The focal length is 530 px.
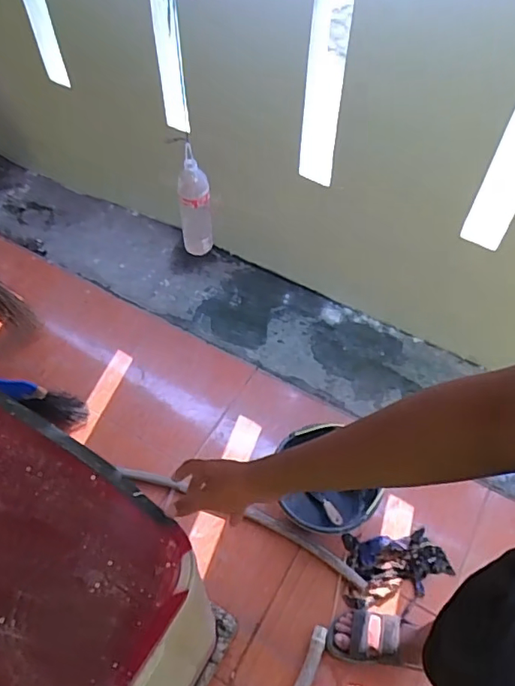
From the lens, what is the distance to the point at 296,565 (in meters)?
1.41

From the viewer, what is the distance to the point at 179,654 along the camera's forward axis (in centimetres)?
116.1

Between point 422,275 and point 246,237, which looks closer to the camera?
point 422,275

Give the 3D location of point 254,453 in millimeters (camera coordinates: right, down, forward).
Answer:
(-8, 333, 1605)

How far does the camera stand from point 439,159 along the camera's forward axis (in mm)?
1331

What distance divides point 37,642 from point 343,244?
53.52 inches

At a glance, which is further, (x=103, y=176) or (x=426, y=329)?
(x=103, y=176)

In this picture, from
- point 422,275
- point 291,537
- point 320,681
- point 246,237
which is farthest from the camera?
point 246,237

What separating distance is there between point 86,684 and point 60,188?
6.504 ft

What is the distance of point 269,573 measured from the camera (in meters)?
1.39

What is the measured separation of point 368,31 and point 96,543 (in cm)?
98.2

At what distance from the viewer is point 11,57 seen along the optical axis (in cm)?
173.4

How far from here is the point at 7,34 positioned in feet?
5.48

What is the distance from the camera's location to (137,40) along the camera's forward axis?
1.42 m

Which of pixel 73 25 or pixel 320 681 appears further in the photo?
pixel 73 25

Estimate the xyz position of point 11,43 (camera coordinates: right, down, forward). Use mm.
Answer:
(-778, -949, 1688)

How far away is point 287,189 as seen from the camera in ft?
5.13

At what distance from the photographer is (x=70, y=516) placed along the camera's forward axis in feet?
2.15

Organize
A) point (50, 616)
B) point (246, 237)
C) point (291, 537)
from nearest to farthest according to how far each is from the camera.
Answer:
point (50, 616) < point (291, 537) < point (246, 237)

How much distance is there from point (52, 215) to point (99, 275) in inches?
16.27

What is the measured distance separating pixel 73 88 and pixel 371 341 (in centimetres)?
129.0

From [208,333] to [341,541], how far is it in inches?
30.75

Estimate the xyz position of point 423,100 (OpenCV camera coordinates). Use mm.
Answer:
(367, -536, 1179)
